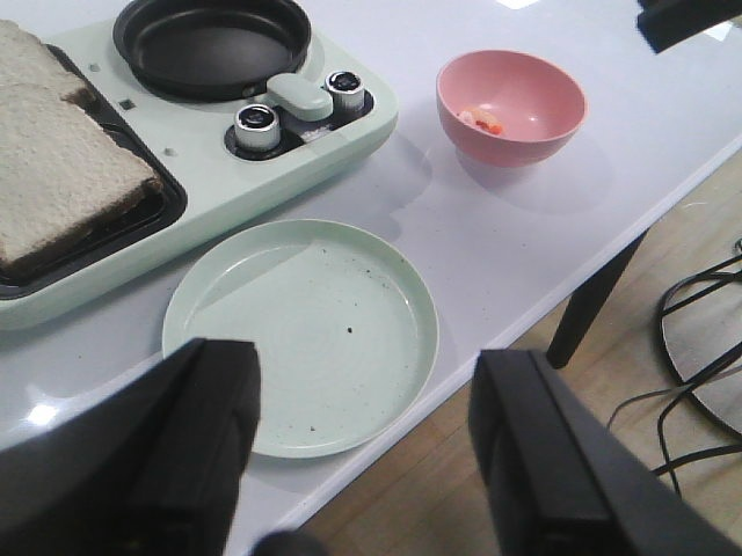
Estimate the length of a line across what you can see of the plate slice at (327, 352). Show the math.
Real size ≈ 17.9 cm
Opposite edges: (224, 241), (392, 422)
Size in the image = √((392 - 224)² + (422 - 241)²) = 247 px
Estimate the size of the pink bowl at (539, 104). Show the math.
Real size ≈ 13.2 cm
Opposite edges: (438, 108), (586, 108)
Size in the image = 586 - 438 = 148 px
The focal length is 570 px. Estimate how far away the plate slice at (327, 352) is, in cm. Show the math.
Distance from the camera = focal length × real size / size in the image = 570 × 17.9 / 247 = 41.3 cm
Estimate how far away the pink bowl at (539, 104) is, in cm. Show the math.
Distance from the camera = focal length × real size / size in the image = 570 × 13.2 / 148 = 50.8 cm
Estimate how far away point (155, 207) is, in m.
0.390
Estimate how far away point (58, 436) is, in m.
0.077
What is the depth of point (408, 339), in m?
0.404
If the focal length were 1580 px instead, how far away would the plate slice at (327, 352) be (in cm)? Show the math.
Distance from the camera = focal length × real size / size in the image = 1580 × 17.9 / 247 = 114.5 cm
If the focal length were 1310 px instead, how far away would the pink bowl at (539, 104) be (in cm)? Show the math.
Distance from the camera = focal length × real size / size in the image = 1310 × 13.2 / 148 = 116.8 cm
